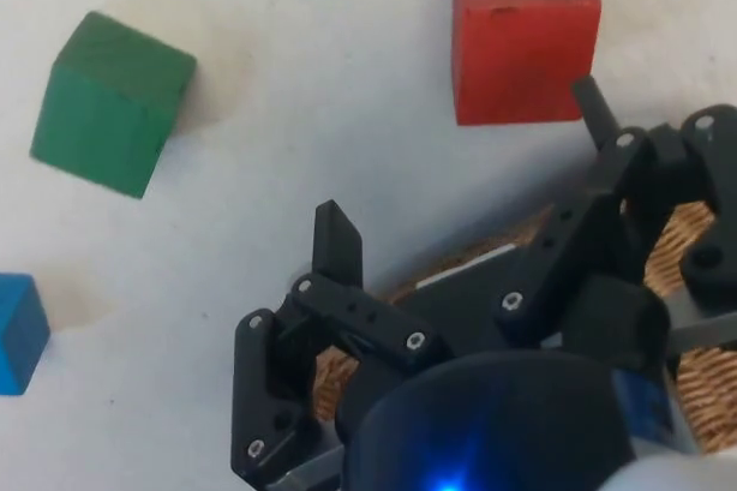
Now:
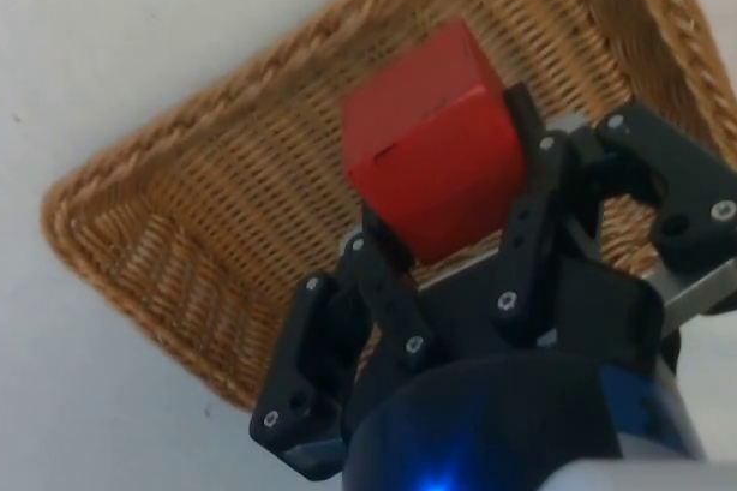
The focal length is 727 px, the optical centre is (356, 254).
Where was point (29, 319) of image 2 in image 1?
[208, 456]
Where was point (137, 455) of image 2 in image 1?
out of view
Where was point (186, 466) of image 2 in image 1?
out of view
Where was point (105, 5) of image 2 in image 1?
[284, 233]
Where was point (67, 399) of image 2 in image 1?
out of view
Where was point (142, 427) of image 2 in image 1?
out of view
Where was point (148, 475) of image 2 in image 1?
out of view
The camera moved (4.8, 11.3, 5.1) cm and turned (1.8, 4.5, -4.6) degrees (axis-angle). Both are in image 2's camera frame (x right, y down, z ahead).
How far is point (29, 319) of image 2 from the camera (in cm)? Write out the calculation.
Match in image 1: (208, 456)
Lens distortion: small
Corrected for the turn = (208, 456) rotated by (-1.8, -4.5, 4.6) degrees = (129, 470)
Disparity in y = 470 - 319 = 151 px
Pixels from centre = 470 - 254 = 216 px
Depth = (focal length · move down - pixels from centre · move ahead) / disparity = (727 · 11.3 - 216 · 5.1) / 151 = (8215.1 - 1101.6) / 151 = 7113.5 / 151 = 47.1 cm
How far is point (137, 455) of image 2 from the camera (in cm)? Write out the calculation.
Match in image 1: out of view, so can't triangulate
Depth by eye ≈ 56.7 cm
